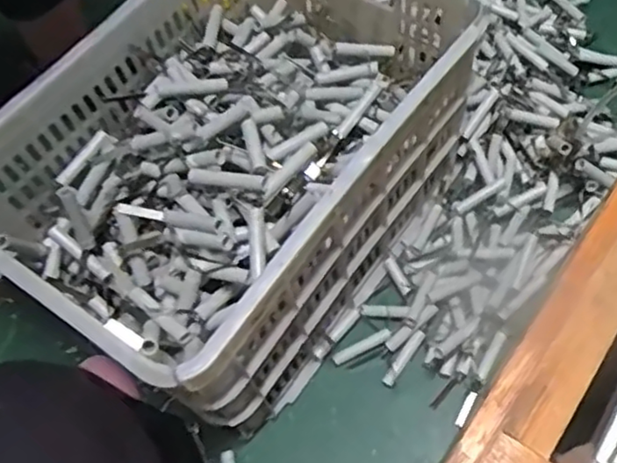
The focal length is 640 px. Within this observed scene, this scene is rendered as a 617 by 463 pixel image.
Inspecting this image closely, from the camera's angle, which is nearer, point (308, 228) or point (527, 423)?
point (527, 423)

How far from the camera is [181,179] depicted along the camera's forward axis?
67.0cm

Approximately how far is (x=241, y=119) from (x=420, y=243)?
321 mm

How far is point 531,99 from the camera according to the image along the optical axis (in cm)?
89.4

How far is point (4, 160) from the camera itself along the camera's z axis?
71.5cm

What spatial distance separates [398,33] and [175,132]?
0.36 m

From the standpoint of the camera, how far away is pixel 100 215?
75.4 centimetres

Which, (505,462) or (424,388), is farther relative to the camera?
(424,388)

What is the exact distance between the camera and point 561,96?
90.6 centimetres

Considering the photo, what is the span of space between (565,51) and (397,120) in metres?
0.51

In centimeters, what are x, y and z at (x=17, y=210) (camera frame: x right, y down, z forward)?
(-33.2, -2.4, 77.5)

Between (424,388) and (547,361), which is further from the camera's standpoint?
(424,388)

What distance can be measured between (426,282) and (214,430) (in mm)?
321

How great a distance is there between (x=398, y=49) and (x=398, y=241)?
0.829 ft

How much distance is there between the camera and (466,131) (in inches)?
35.11

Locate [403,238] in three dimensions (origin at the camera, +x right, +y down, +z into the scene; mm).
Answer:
(129, 11, 865)

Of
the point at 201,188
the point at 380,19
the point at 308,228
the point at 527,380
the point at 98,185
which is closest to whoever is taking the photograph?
the point at 527,380

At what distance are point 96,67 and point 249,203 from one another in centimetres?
25.9

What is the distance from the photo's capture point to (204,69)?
32.23 inches

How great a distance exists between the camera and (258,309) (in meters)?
0.57

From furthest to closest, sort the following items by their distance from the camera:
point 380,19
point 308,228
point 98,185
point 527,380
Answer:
point 380,19 > point 98,185 > point 308,228 > point 527,380

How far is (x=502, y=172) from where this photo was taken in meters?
0.89

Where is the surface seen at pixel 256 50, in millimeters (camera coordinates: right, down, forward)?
(-64, -231, 840)
